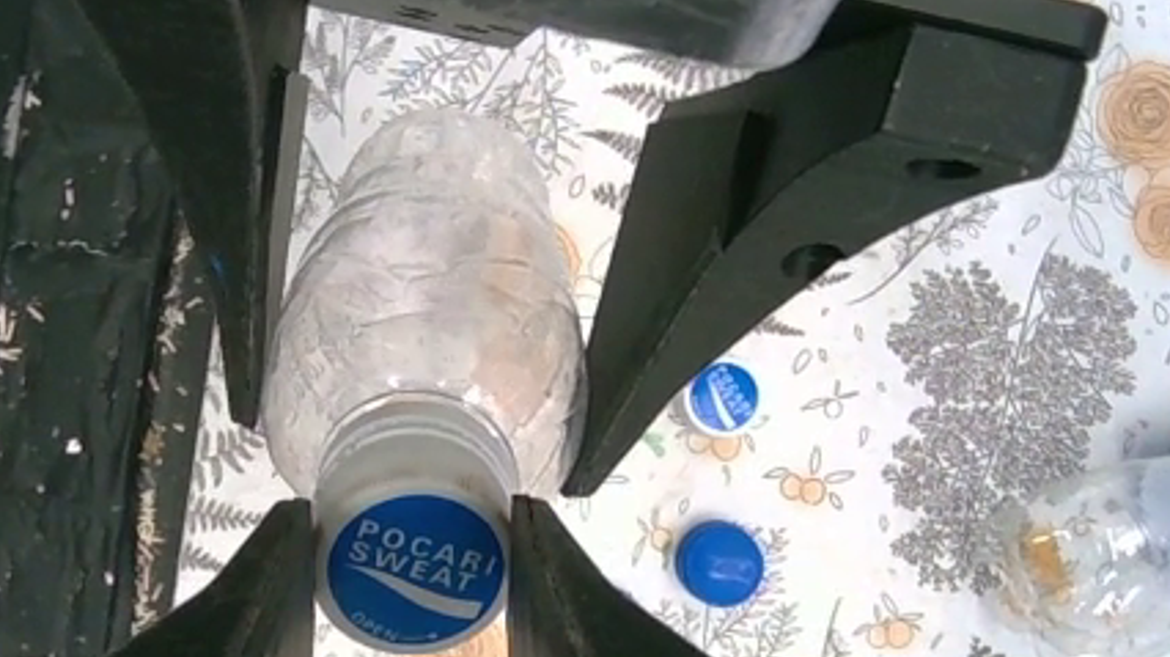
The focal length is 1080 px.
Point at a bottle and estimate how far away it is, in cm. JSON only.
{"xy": [421, 402], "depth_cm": 16.7}
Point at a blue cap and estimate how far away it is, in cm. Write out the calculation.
Position in the image: (720, 567)
Edges: (677, 563), (764, 563)
Size in the image = 764 - 677 = 87 px
Actual size ~ 3.1 cm
Distance = focal length * actual size / size in the image = 1080 * 3.1 / 87 = 38.5 cm
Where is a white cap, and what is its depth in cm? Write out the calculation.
Position in the image: (416, 485)
Edges: (416, 394), (416, 652)
Size in the image = 652 - 394 = 258 px
Actual size ~ 3.8 cm
Distance = focal length * actual size / size in the image = 1080 * 3.8 / 258 = 15.9 cm
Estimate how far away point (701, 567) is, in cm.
39.0
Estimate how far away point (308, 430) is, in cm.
18.1
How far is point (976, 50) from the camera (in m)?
0.113
